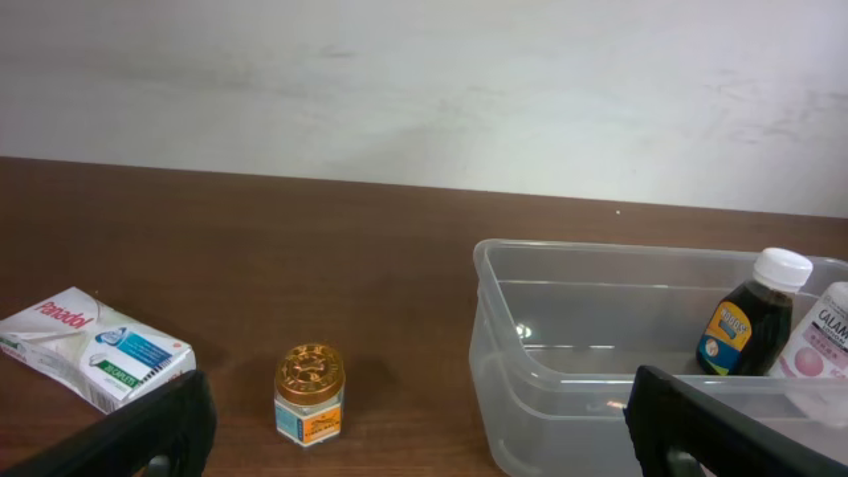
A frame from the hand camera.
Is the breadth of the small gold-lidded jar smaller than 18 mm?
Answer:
no
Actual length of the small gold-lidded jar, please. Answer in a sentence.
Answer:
In the real world, the longest dimension of the small gold-lidded jar is about 60 mm.
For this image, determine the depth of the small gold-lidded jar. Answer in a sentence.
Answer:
The estimated depth of the small gold-lidded jar from the camera is 247 mm.
